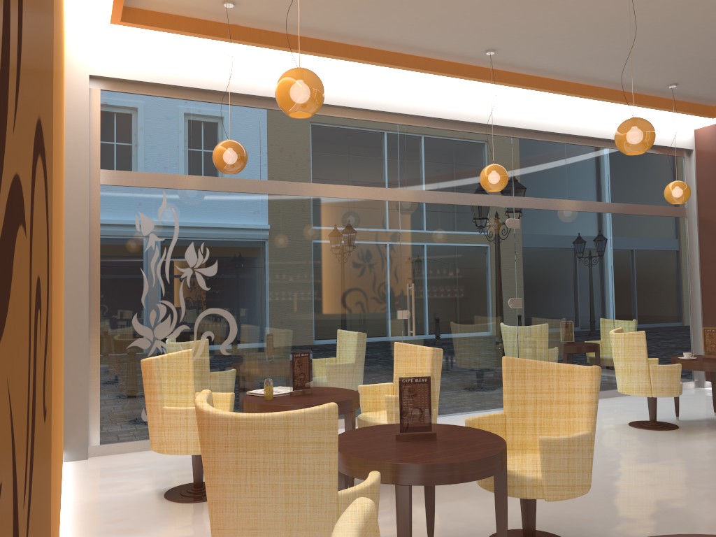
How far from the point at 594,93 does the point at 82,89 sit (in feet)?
19.4

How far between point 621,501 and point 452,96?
16.1ft

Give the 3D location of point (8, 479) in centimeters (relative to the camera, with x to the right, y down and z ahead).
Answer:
(-31, 19, 55)

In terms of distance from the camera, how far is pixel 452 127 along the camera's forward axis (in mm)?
7468

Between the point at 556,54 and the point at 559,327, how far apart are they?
11.1 feet

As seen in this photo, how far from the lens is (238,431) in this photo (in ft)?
7.39

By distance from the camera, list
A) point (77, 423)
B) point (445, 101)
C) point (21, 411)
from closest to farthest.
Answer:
point (21, 411)
point (77, 423)
point (445, 101)

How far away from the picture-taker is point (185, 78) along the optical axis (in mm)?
6079

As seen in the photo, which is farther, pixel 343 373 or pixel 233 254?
pixel 343 373

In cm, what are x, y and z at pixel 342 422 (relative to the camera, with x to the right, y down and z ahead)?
(-16, 166, 668)

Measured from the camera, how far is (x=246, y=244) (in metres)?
6.34

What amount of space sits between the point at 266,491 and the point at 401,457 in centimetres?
76

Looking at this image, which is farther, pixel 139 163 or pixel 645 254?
pixel 645 254

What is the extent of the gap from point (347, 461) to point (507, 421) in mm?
1356

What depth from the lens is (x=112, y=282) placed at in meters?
5.79

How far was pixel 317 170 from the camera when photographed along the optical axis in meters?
6.71

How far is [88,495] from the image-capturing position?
14.8 ft

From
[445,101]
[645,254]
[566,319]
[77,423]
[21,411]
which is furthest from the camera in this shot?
[645,254]

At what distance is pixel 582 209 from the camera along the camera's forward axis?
8277mm

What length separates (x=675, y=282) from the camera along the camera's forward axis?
898 cm

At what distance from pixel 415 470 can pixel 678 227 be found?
7923 mm

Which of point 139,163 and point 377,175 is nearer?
point 139,163

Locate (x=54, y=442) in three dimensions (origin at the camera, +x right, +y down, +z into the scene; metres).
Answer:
(-1.12, 0.65, 2.30)
